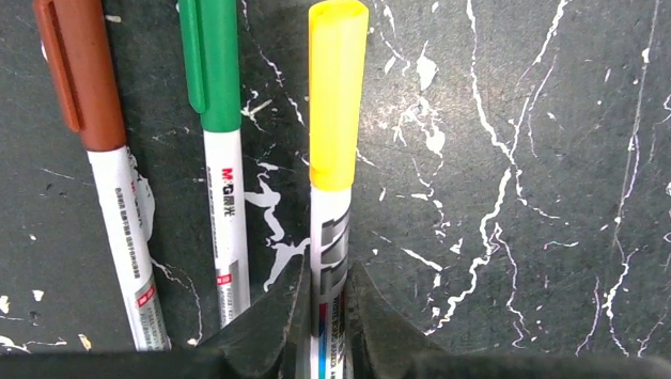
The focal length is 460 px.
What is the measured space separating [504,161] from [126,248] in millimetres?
121

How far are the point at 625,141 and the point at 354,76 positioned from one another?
108 millimetres

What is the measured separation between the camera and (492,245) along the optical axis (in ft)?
0.54

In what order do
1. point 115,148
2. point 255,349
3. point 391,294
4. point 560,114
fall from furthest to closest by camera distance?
1. point 391,294
2. point 560,114
3. point 115,148
4. point 255,349

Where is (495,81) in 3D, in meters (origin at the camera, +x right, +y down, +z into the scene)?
(0.048, -0.032, 0.138)

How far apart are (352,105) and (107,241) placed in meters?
0.09

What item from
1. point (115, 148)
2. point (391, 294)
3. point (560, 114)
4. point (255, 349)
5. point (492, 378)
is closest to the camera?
point (492, 378)

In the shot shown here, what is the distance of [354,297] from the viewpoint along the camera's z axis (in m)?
0.10

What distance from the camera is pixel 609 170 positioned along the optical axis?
0.516 ft

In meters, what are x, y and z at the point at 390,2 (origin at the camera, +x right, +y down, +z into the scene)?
(0.015, -0.050, 0.125)

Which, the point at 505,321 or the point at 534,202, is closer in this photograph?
the point at 534,202

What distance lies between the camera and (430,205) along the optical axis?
0.506 ft

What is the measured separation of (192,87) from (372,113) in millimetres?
51

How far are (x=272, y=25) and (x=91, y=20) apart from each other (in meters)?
0.04

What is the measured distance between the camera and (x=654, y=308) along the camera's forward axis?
0.19m

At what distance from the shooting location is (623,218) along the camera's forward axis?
0.548 ft

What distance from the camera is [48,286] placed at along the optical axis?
149mm

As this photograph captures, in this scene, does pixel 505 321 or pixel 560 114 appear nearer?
pixel 560 114

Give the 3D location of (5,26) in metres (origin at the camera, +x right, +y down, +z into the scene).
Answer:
(-0.082, -0.041, 0.116)

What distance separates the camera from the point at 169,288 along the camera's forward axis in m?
0.16

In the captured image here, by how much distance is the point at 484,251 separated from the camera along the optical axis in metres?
0.17

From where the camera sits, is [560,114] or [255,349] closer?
[255,349]

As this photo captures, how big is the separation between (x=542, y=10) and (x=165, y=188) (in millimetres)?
121
